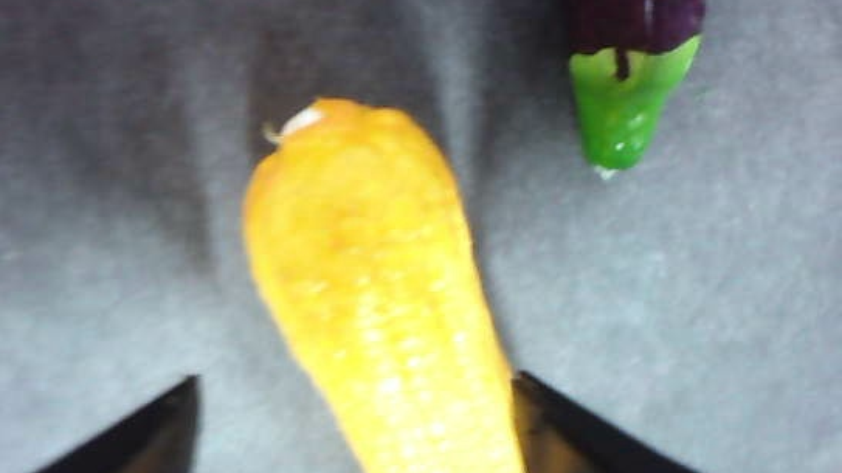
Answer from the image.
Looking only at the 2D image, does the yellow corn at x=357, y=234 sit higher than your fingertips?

yes

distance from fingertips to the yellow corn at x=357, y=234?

approximately 1.3 in

